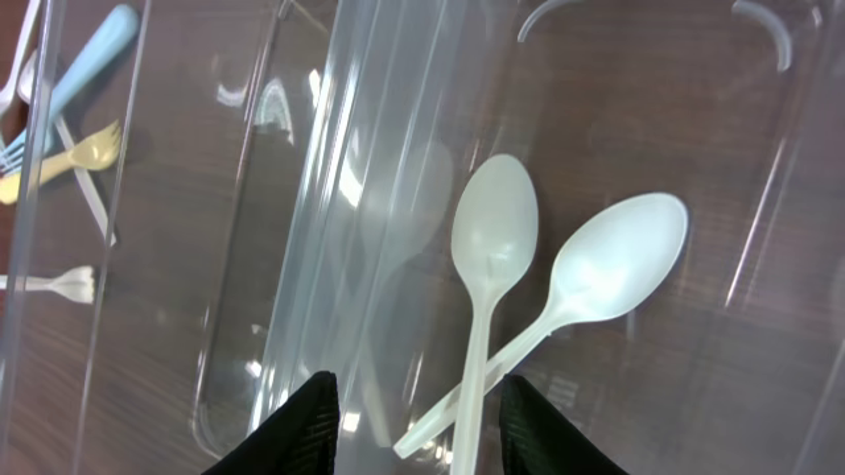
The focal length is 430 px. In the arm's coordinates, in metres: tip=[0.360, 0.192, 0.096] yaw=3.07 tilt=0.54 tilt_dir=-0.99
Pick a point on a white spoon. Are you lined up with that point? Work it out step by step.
White spoon: pixel (617, 256)
Where the gripper would land: (496, 313)
Gap right in the image ≈ 0.048 m
Gap up in the image ≈ 0.027 m
Image right, in the arm's axes = (cos(yaw), sin(yaw)) = (cos(3.07), sin(3.07)) = (-0.997, 0.072)
Image up, in the arm's axes = (-sin(yaw), cos(yaw)) = (-0.072, -0.997)
Move = gap right × image right + gap up × image up = 0.048 × (-0.997, 0.072) + 0.027 × (-0.072, -0.997) = (-0.050, -0.023) m
Goal = tip + move = (0.360, 0.192) + (-0.050, -0.023) = (0.310, 0.169) m
Length of the move = √((-0.050)² + (-0.023)²) = 0.055 m
Lined up (within 0.02 m)? 0.055 ≥ 0.02, so no
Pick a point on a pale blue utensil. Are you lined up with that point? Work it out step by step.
Pale blue utensil: pixel (115, 32)
Where the gripper would land: (496, 313)
Gap right in the image ≈ -0.246 m
Gap up in the image ≈ 0.163 m
Image right, in the arm's axes = (cos(yaw), sin(yaw)) = (cos(3.07), sin(3.07)) = (-0.997, 0.072)
Image up, in the arm's axes = (-sin(yaw), cos(yaw)) = (-0.072, -0.997)
Move = gap right × image right + gap up × image up = -0.246 × (-0.997, 0.072) + 0.163 × (-0.072, -0.997) = (0.234, -0.180) m
Goal = tip + move = (0.360, 0.192) + (0.234, -0.180) = (0.594, 0.012) m
Length of the move = √(0.234² + (-0.180)²) = 0.295 m
Lined up (within 0.02 m)? 0.295 ≥ 0.02, so no
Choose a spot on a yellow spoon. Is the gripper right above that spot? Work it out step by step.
Yellow spoon: pixel (93, 156)
Where the gripper would land: (496, 313)
Gap right in the image ≈ -0.279 m
Gap up in the image ≈ 0.085 m
Image right, in the arm's axes = (cos(yaw), sin(yaw)) = (cos(3.07), sin(3.07)) = (-0.997, 0.072)
Image up, in the arm's axes = (-sin(yaw), cos(yaw)) = (-0.072, -0.997)
Move = gap right × image right + gap up × image up = -0.279 × (-0.997, 0.072) + 0.085 × (-0.072, -0.997) = (0.272, -0.105) m
Goal = tip + move = (0.360, 0.192) + (0.272, -0.105) = (0.632, 0.087) m
Length of the move = √(0.272² + (-0.105)²) = 0.292 m
Lined up (within 0.02 m)? 0.292 ≥ 0.02, so no
